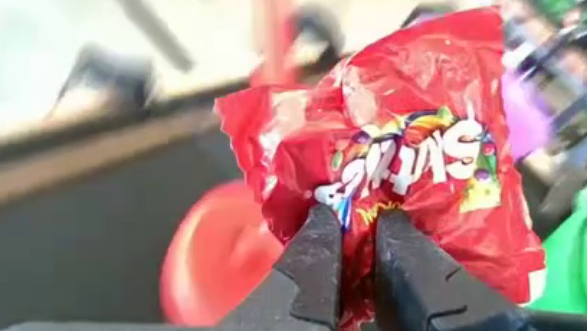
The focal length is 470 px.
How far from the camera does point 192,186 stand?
14.85 inches

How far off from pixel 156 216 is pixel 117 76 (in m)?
0.13

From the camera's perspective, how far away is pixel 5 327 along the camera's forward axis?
0.844 feet

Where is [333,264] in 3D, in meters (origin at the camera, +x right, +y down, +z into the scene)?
(0.007, 0.016, 0.077)

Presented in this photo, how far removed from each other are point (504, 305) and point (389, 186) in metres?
0.04

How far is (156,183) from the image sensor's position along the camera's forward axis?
363 millimetres

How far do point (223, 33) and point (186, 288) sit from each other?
77.76 inches

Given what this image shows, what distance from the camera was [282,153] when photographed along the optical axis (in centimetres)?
9.9

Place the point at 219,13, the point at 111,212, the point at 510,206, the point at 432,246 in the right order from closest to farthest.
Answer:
the point at 432,246
the point at 510,206
the point at 111,212
the point at 219,13

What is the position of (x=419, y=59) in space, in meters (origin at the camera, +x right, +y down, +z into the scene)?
(0.029, -0.025, 0.107)

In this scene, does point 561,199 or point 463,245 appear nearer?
point 463,245

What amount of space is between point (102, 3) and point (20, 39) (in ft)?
1.37

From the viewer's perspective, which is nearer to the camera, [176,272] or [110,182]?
[176,272]

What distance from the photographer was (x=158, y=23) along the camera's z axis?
1.95 meters

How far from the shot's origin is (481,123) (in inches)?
4.06

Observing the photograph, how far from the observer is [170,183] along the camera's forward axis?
1.211ft

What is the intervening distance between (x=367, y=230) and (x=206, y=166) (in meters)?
0.31

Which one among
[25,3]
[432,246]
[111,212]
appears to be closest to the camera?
[432,246]

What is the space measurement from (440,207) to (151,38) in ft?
6.36

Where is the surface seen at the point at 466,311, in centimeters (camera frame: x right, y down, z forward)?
(2.3, 2.0, 6.2)

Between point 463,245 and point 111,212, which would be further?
point 111,212

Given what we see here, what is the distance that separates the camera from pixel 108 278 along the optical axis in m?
0.30

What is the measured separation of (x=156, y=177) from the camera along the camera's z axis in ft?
1.20
